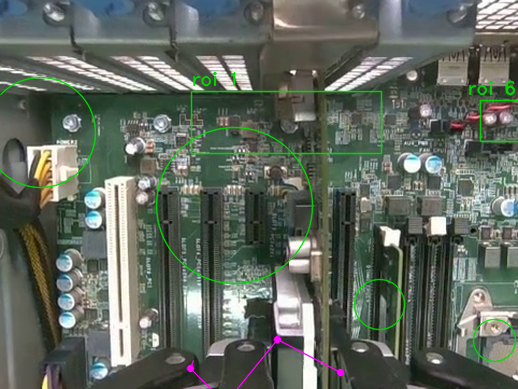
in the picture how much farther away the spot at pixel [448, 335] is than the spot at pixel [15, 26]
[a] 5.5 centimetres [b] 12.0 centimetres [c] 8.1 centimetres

b

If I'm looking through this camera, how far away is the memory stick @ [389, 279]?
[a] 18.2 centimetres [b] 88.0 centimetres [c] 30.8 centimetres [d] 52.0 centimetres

a

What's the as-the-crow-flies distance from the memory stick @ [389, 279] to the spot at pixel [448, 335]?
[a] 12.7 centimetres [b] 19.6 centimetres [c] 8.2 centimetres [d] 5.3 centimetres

d

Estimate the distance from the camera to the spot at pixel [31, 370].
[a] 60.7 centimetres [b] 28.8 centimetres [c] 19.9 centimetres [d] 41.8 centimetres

c

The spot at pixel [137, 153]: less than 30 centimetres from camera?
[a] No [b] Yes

b

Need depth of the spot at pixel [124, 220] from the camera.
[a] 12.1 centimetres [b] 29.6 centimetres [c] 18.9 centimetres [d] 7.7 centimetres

c

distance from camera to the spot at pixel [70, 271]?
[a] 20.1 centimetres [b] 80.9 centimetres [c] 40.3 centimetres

a

